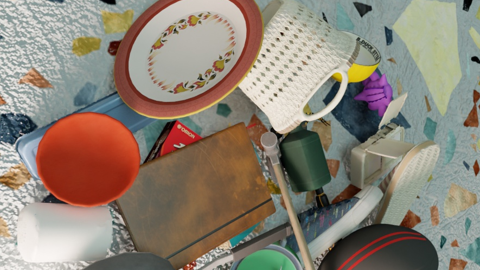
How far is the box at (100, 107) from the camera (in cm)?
70.1
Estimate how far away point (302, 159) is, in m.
0.840
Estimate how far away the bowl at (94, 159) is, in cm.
64.5
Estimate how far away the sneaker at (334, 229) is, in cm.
89.5
